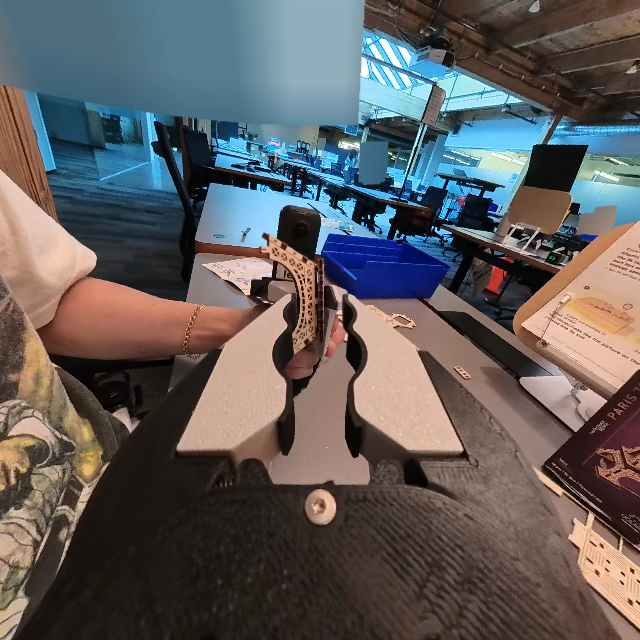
the point at (510,72) z-depth: 486.7 centimetres
the point at (106,278) z-depth: 190.6 centimetres
the point at (163,614) z-depth: 3.8 centimetres
the point at (397,364) z-depth: 8.8 centimetres
